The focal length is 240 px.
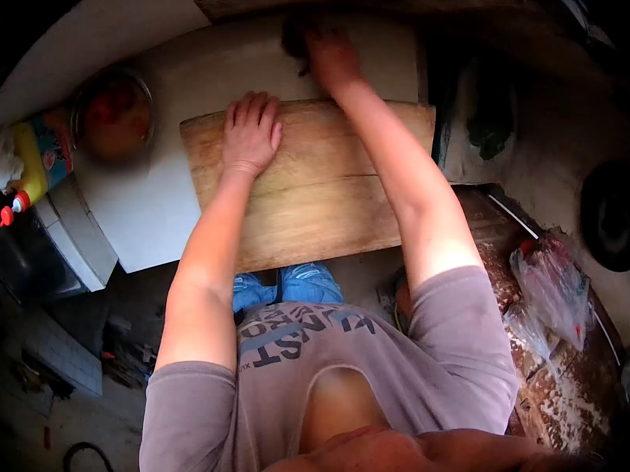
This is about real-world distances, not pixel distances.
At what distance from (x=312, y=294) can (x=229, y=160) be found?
15.86 inches

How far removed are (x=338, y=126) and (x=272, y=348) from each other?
37.1 cm

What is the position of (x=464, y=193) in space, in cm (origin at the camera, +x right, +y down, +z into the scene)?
(80.4, -23.6, 111.3)

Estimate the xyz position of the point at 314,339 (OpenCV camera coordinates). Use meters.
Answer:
(0.000, 0.103, 0.227)

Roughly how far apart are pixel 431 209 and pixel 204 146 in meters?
0.364

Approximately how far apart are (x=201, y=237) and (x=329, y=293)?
42.8cm

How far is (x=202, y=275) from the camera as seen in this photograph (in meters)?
0.244

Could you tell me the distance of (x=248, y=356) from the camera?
0.721ft

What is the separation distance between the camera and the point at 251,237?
50.8 cm

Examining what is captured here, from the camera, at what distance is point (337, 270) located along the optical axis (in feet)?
5.206

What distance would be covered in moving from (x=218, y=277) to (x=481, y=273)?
291 mm

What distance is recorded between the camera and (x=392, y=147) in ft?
0.924

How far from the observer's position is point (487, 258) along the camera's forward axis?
67.8 cm

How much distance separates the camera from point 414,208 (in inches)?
10.80

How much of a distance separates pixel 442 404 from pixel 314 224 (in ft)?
1.420

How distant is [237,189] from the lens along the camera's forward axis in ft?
1.128

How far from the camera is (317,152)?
1.432 ft

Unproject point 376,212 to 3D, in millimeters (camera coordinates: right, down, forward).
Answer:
(141, -55, 547)
